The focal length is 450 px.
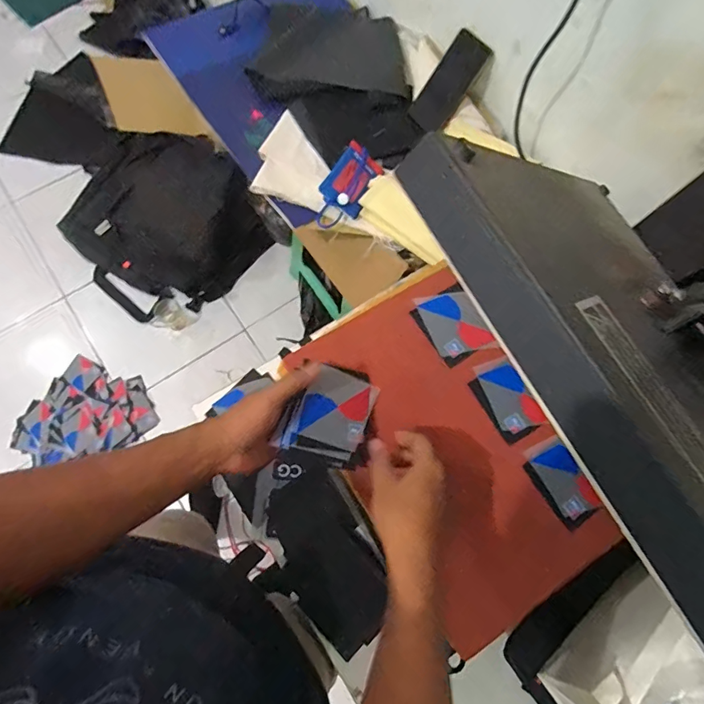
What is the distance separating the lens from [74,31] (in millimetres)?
1643

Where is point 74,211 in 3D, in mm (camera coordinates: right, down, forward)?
(-868, -439, 1409)

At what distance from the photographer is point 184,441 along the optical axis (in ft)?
1.34

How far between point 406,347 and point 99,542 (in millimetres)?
381

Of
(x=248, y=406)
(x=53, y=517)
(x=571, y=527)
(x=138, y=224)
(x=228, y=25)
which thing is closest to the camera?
(x=53, y=517)

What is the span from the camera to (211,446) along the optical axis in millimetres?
424

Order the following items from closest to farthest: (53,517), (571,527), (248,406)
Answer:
(53,517), (248,406), (571,527)

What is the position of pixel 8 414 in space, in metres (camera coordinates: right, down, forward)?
(-1.084, 0.199, 1.421)

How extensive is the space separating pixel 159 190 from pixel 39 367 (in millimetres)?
678

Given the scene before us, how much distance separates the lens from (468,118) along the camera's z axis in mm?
839

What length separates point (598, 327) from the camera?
0.860ft

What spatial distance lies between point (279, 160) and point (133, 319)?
886mm

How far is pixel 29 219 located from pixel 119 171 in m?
0.34

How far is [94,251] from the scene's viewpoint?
1403 mm

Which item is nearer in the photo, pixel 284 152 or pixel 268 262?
pixel 284 152

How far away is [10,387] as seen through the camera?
1.41 m

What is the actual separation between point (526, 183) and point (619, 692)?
48.0 cm

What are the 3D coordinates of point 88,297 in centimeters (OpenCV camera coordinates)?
(-82.2, -17.2, 140.6)

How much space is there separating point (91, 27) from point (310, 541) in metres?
2.02

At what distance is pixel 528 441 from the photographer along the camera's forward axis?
1.767 ft

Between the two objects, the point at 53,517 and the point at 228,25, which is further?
the point at 228,25

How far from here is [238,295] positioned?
4.475ft

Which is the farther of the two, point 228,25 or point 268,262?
point 268,262
